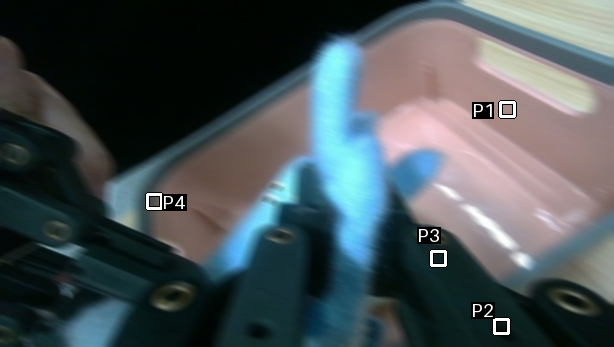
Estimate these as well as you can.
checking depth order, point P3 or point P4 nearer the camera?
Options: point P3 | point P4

point P3

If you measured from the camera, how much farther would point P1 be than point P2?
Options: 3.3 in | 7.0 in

7.0 in

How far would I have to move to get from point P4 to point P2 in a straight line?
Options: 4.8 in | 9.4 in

9.4 in

